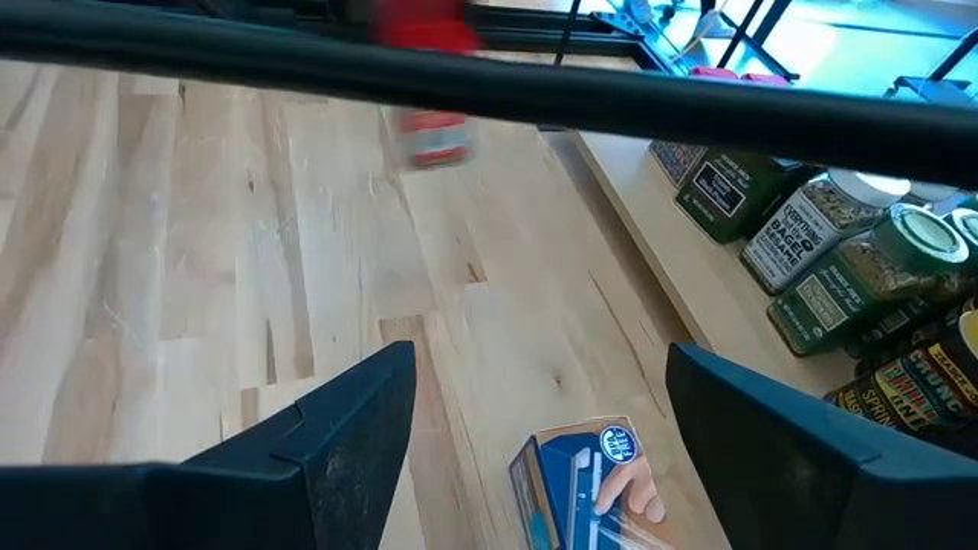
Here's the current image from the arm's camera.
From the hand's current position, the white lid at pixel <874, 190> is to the right.
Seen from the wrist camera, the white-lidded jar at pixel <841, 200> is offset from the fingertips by 20.7 cm right.
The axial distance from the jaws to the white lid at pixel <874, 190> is 19.9 cm.
